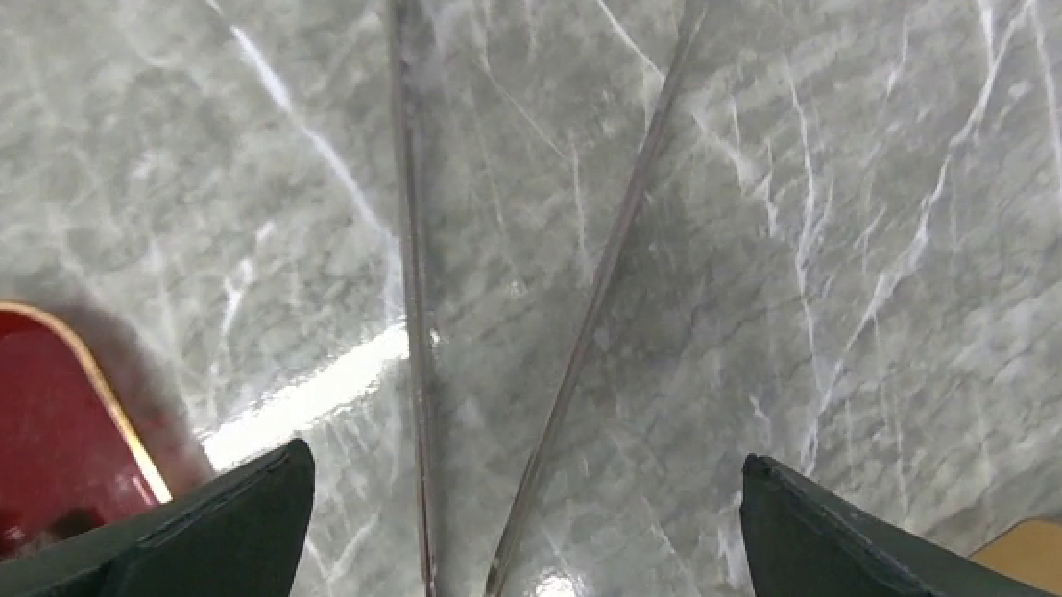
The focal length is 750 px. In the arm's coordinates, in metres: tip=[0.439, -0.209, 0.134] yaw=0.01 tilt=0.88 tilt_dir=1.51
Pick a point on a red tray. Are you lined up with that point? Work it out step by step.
Red tray: at (43, 450)
Spot straight below the gripper: (509, 426)
Gap right in the image ≈ -0.157 m
Gap up in the image ≈ -0.009 m
Image right, in the arm's axes = (cos(yaw), sin(yaw)) = (cos(0.01), sin(0.01)) = (1.000, 0.010)
Image up, in the arm's axes = (-sin(yaw), cos(yaw)) = (-0.010, 1.000)
Move = gap right · image right + gap up · image up = -0.157 · (1.000, 0.010) + (-0.009) · (-0.010, 1.000) = (-0.157, -0.011) m
Target = tip + move = (0.439, -0.209) + (-0.157, -0.011) = (0.282, -0.220) m
Distance to move = √((-0.157)² + (-0.011)²) = 0.157 m
Lined up (within 0.02 m)? 0.157 ≥ 0.02, so no
